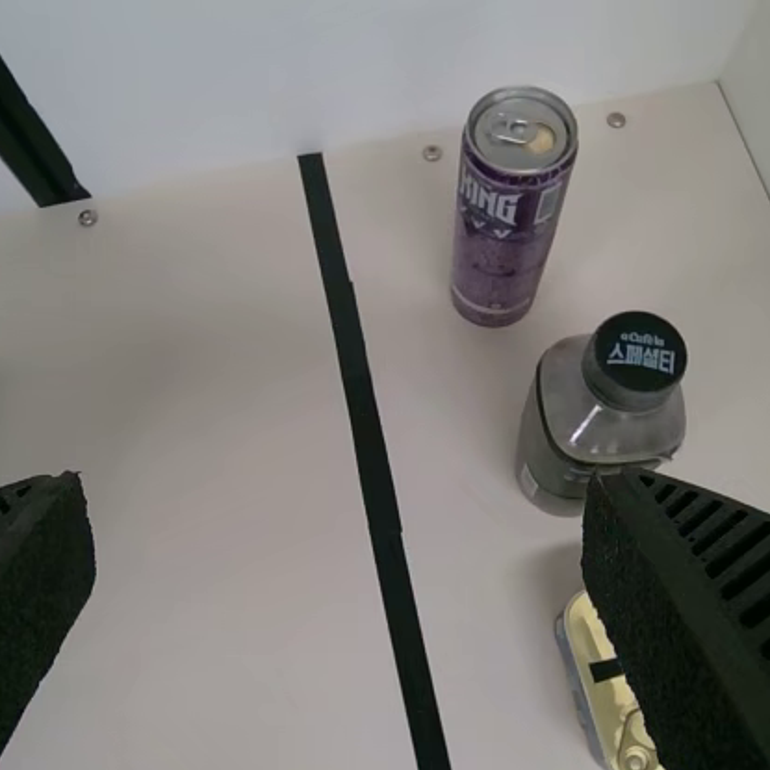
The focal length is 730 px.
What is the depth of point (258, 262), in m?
0.511
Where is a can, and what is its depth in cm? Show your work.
Pixel: (522, 130)
Opposite edges: (457, 200), (559, 212)
Apparent span = √((559 - 457)² + (212 - 200)²) = 103 px
True span ≈ 5.3 cm
Distance from the camera = focal length · true span / apparent span = 730 · 5.3 / 103 = 37.6 cm
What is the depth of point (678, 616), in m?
0.077
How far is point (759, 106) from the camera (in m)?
0.505
